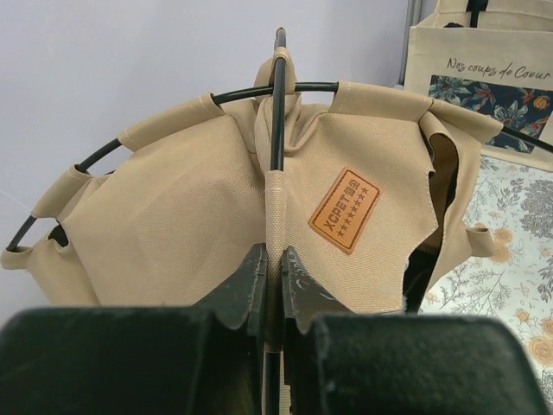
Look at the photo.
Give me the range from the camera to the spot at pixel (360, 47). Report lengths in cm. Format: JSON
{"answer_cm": 81.8}
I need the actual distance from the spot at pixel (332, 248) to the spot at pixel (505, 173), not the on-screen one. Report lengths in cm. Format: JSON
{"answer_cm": 69.0}
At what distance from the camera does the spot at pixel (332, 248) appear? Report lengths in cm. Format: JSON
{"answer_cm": 19.1}
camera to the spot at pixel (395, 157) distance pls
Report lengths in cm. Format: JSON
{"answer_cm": 22.2}
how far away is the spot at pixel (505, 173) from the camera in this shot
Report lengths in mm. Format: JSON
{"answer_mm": 705}
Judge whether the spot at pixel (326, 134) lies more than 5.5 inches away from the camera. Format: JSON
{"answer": true}
